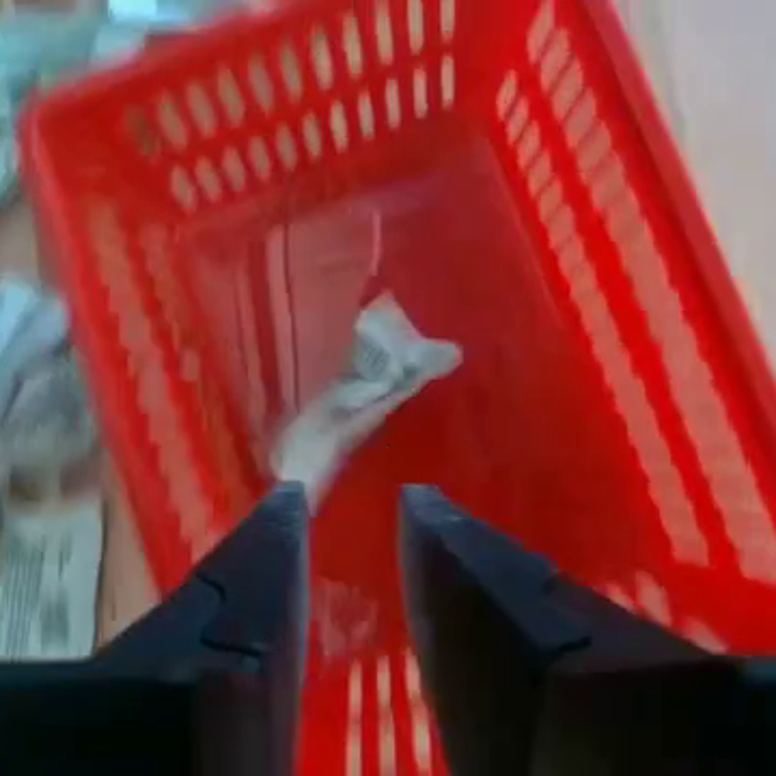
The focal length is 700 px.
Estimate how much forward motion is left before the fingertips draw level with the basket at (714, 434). Looks like 26 millimeters.
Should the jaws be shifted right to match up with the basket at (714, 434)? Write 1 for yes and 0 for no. 1
